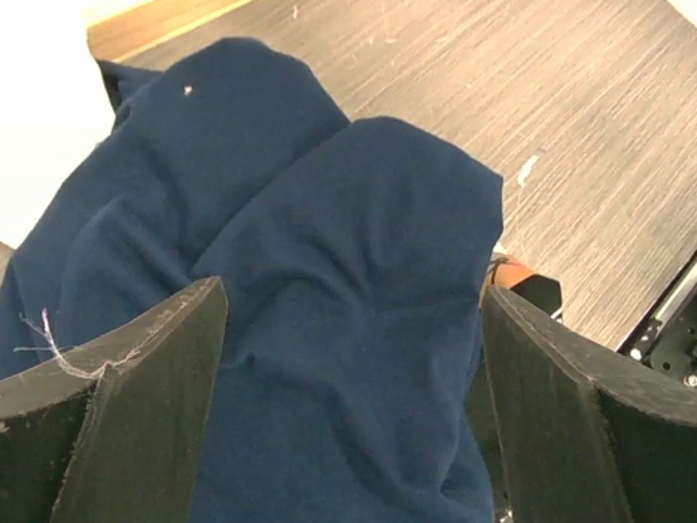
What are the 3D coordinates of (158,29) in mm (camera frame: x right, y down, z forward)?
(-155, -189, 466)

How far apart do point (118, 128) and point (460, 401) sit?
195 mm

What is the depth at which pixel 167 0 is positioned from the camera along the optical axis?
445mm

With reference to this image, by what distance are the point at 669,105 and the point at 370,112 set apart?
296mm

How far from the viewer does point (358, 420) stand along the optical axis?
0.226 m

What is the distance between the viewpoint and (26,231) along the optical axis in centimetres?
33.7

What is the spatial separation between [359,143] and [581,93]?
355 mm

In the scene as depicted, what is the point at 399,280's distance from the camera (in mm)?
264

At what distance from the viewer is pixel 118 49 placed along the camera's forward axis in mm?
456

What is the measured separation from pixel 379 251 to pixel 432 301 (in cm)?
3.4

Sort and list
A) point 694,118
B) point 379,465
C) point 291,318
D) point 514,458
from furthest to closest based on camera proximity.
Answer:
point 694,118 > point 291,318 > point 379,465 > point 514,458

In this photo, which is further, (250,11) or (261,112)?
(250,11)

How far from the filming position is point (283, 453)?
0.754 feet

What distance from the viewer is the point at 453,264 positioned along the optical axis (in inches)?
10.37

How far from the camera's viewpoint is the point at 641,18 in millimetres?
572

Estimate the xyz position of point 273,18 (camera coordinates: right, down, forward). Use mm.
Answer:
(-66, -214, 502)

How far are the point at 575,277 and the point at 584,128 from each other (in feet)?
0.475

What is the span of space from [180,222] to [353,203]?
75mm

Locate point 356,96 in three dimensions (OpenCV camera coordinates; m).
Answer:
(0.007, -0.141, 0.492)

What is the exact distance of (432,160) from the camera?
0.274m

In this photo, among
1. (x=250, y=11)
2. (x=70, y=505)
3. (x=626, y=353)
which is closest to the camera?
(x=70, y=505)

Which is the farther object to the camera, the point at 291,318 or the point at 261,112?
the point at 261,112

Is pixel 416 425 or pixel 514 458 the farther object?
pixel 416 425
